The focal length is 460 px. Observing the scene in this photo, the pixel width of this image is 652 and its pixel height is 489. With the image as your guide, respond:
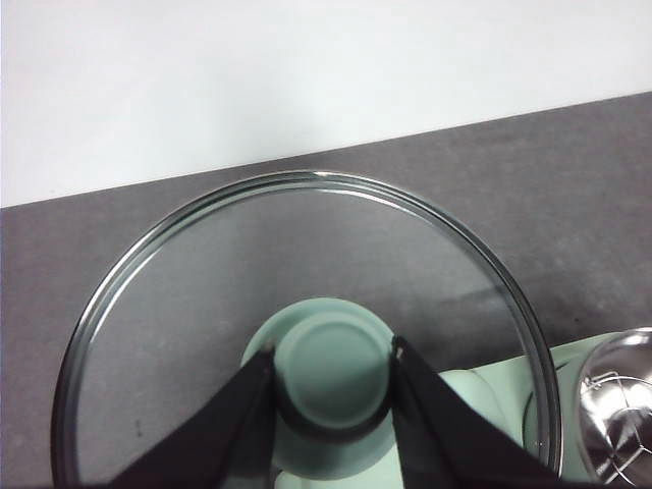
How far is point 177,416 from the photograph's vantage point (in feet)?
1.42

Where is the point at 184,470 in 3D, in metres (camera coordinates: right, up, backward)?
(-0.022, -0.034, -0.070)

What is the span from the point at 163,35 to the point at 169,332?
11.10 inches

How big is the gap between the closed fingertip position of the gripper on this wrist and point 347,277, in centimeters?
38.0

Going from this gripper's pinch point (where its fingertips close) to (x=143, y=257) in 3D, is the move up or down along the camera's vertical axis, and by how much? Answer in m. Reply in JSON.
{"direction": "up", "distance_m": 0.026}

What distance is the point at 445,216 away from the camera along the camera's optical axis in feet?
0.56

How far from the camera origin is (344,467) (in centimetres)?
11.1

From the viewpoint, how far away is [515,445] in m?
0.07

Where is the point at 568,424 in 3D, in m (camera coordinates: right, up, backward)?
(0.162, -0.124, -0.320)

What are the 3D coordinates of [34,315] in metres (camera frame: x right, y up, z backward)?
(-0.305, -0.072, -0.473)

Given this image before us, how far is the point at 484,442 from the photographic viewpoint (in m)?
0.07

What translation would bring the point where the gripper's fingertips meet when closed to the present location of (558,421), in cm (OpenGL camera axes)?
(7.1, -2.7, -2.6)

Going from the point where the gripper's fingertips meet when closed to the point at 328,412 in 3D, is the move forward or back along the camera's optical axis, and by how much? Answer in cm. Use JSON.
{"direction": "back", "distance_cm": 2.0}

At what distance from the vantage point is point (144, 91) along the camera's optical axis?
17.76 inches

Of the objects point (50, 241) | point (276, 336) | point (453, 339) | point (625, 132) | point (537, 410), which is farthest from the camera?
point (625, 132)

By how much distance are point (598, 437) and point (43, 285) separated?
53.6 centimetres

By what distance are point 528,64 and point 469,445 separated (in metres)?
0.59

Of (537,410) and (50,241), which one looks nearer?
(537,410)

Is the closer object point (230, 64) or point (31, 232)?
point (230, 64)

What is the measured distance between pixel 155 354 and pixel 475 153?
1.473 ft

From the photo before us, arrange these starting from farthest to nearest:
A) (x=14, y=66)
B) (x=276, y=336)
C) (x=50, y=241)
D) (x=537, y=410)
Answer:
(x=50, y=241), (x=14, y=66), (x=537, y=410), (x=276, y=336)

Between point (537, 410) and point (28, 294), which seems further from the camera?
point (28, 294)

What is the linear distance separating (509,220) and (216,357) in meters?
0.37

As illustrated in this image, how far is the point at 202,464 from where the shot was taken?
7.2cm

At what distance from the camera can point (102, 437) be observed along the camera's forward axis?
1.382 feet

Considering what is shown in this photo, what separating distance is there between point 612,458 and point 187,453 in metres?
0.39

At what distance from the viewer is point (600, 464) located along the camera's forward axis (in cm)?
35.0
